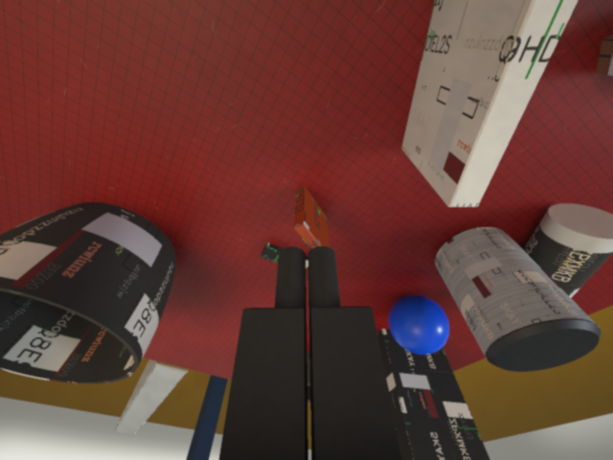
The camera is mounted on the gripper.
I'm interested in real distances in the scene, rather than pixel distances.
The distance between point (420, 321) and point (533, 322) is 111 millimetres.
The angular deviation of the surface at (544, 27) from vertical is 90°.
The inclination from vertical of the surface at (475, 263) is 0°.
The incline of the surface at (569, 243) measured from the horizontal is 52°.
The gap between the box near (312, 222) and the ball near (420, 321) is 142 millimetres.
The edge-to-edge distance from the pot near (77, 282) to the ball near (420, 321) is 247 millimetres.
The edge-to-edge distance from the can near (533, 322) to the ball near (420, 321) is 28 millimetres.
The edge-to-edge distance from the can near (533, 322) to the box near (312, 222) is 127 millimetres.
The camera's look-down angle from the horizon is 52°.
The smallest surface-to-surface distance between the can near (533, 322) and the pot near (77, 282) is 272 millimetres.
